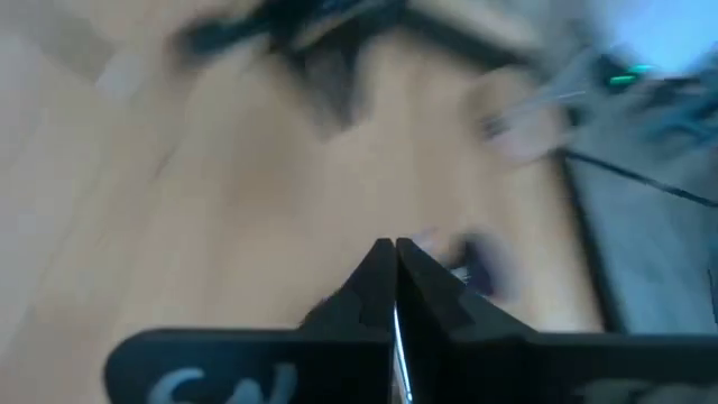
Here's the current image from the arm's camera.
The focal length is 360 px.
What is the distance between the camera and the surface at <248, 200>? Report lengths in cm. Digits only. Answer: 30.5
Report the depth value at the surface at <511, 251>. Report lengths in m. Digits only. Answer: 0.417
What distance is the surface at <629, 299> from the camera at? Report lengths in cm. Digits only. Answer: 208.7
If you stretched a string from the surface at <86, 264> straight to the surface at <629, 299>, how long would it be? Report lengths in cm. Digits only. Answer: 259.0
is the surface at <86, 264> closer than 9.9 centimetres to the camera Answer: no
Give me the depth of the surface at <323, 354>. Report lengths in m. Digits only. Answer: 0.035
